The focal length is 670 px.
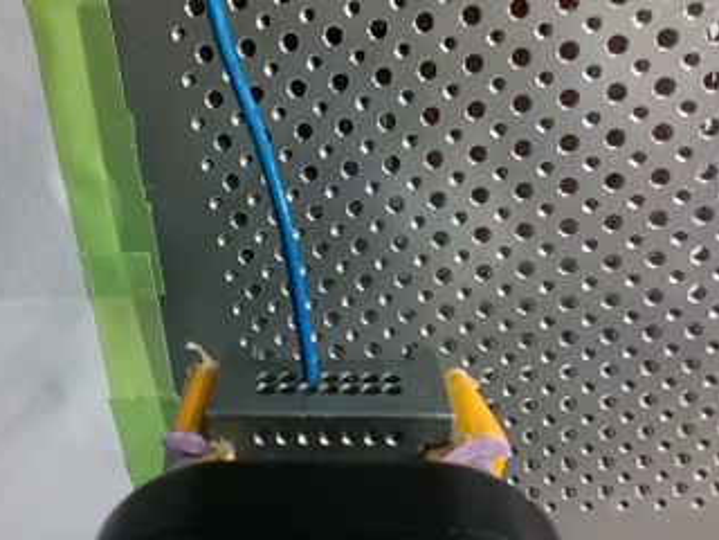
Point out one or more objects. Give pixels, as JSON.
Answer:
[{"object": "black perforated connector", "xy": [326, 426]}]

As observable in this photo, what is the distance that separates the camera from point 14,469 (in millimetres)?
425

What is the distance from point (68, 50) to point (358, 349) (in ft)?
0.677

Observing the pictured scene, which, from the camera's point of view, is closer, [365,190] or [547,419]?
[365,190]

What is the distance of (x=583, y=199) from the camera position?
0.324 m

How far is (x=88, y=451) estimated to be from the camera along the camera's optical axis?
0.411 metres

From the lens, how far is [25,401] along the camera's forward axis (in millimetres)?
402

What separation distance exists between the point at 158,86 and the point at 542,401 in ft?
0.835

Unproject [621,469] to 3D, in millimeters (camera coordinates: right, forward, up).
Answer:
(145, 382, -110)

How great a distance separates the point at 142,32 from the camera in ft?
1.017

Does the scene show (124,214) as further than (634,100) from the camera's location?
Yes

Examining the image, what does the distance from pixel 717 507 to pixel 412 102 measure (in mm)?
282

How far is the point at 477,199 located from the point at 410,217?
0.033 meters

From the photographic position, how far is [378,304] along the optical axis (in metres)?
0.354

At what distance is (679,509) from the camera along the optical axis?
38.9 cm

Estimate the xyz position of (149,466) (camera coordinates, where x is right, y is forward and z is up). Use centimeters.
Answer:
(-13.0, 41.1, -12.2)

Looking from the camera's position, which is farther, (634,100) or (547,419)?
(547,419)

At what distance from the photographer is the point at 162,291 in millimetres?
362
